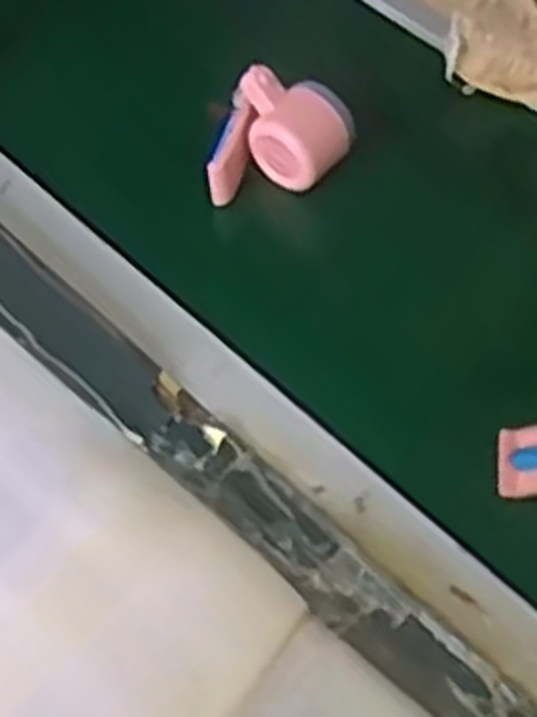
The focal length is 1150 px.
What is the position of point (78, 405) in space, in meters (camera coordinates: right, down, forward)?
(-0.113, 0.029, 0.696)

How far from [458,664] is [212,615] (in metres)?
0.14

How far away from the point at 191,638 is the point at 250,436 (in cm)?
13.6

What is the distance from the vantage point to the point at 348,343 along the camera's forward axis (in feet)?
3.01

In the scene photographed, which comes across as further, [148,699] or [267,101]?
[267,101]

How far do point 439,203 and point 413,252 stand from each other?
0.143 ft

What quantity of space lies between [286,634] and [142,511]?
0.11 meters

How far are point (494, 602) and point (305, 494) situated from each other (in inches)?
4.99

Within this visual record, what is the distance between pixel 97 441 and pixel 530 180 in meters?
0.44

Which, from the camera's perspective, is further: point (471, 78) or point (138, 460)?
point (471, 78)

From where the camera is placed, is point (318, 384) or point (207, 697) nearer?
point (207, 697)

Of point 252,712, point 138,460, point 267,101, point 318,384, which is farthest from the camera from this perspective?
point 318,384

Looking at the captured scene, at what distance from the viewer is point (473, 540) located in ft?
3.23

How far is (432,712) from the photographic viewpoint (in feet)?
1.93

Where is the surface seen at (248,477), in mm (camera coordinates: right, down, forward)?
(-12, 71, 682)

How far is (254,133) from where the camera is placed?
2.623 feet

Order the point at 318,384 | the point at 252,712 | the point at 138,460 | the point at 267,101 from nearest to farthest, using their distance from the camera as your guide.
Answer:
1. the point at 252,712
2. the point at 138,460
3. the point at 267,101
4. the point at 318,384

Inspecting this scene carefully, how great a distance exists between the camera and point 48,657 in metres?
0.61

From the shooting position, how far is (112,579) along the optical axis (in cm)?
62.8

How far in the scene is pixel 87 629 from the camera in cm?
61.6

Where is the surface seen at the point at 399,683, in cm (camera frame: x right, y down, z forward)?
(6.9, 17.3, 59.7)

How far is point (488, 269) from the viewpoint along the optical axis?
92.4 centimetres

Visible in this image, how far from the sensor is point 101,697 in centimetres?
60.1
